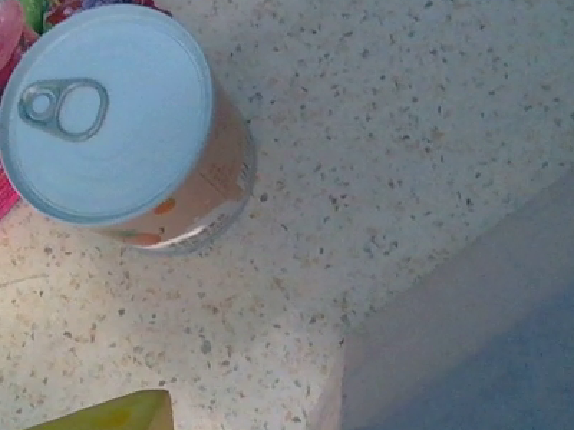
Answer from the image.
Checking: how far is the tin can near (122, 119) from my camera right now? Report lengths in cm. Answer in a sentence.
From the look of it, the tin can near (122, 119) is 17.5 centimetres from the camera.

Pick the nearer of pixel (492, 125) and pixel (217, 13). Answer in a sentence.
Depth-wise, of pixel (492, 125) and pixel (217, 13), the nearer is pixel (492, 125).

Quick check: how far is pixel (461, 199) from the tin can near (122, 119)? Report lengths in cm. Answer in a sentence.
The segment joining pixel (461, 199) and the tin can near (122, 119) has a length of 12.4 centimetres.

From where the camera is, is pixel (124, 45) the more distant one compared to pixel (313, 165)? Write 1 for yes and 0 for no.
0

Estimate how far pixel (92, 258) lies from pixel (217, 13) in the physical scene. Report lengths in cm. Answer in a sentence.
Pixel (217, 13) and pixel (92, 258) are 12.1 centimetres apart.

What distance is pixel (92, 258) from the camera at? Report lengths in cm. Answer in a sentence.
From the viewpoint of this photo, pixel (92, 258) is 23.1 centimetres away.

